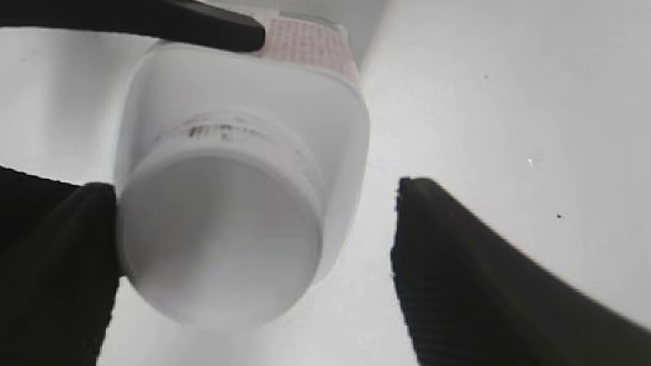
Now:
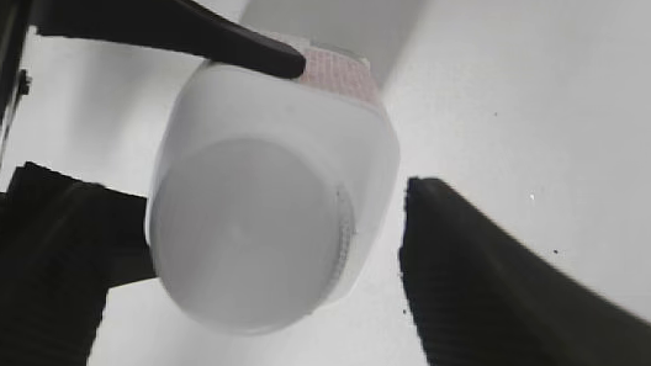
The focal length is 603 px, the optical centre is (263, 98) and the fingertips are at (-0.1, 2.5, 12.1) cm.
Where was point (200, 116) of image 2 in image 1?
[155, 100]
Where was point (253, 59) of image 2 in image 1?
[209, 35]
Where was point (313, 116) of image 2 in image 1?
[276, 91]
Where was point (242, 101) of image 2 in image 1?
[198, 81]
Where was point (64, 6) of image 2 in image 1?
out of view
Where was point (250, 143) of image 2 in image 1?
[212, 127]
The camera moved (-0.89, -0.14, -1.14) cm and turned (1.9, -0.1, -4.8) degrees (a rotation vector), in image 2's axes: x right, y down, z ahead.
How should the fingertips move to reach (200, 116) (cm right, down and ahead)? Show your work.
Match in image 1: (155, 100)
Lens distortion: small
With the camera's turn undone = (155, 100) rotated by (-1.9, 0.1, 4.8) degrees = (155, 111)
Parallax in x = 155 - 200 = -45 px
Pixels from centre = 155 - 263 = -108 px
Depth = (focal length * move right - pixels from centre * move ahead) / parallax = (603 * (-0.89) - (-108) * (-1.14)) / (-45) = (-536.67 - 123.12) / (-45) = -659.79 / (-45) = 14.7 cm
Right of the camera = (x - centre x) * depth / focal length = (200 - 263) * 14.7 / 603 = -1.5 cm
Down from the camera = (y - centre y) * depth / focal length = (116 - 98) * 14.7 / 603 = 0.4 cm
Offset = (right, down, depth) - fingertips = (-1.5, 0.4, 14.7) - (-0.1, 2.5, 12.1) = (-1.4, -2.1, 2.6) cm
Between the fingers? no
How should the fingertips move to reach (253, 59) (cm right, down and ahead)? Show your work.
Match in image 1: (209, 35)
Lens distortion: small
With the camera's turn undone = (209, 35) rotated by (-1.9, 0.1, 4.8) degrees = (215, 51)
Parallax in x = 215 - 253 = -38 px
Pixels from centre = 215 - 263 = -48 px
Depth = (focal length * move right - pixels from centre * move ahead) / parallax = (603 * (-0.89) - (-48) * (-1.14)) / (-38) = (-536.67 - 54.72) / (-38) = -591.39 / (-38) = 15.6 cm
Right of the camera = (x - centre x) * depth / focal length = (253 - 263) * 15.6 / 603 = -0.3 cm
Down from the camera = (y - centre y) * depth / focal length = (59 - 98) * 15.6 / 603 = -1.0 cm
Offset = (right, down, depth) - fingertips = (-0.3, -1.0, 15.6) - (-0.1, 2.5, 12.1) = (-0.2, -3.5, 3.5) cm
Between the fingers? no
